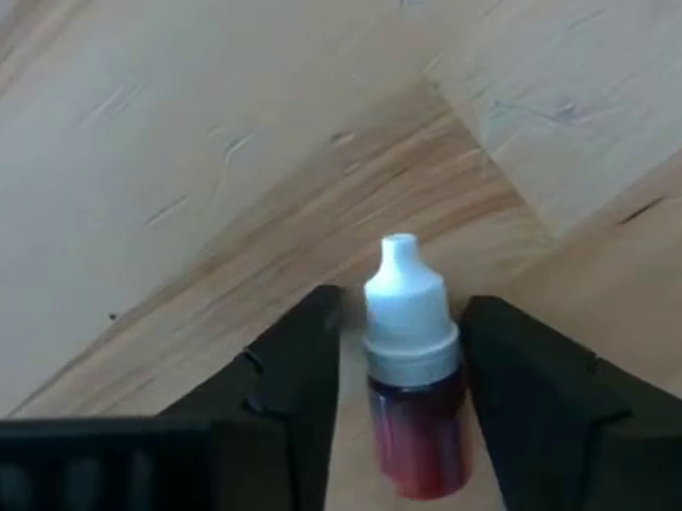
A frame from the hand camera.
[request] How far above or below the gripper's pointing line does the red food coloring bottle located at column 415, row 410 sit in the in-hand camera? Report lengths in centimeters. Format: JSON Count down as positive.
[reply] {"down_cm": 1}
